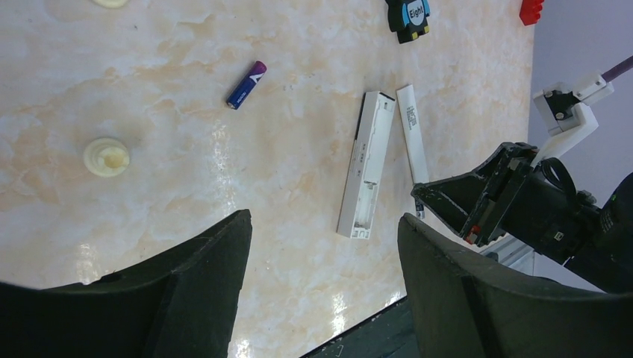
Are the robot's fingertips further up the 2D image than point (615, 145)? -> no
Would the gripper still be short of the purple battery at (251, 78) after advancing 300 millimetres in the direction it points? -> no
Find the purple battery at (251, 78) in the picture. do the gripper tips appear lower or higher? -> lower
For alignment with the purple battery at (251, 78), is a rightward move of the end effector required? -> no
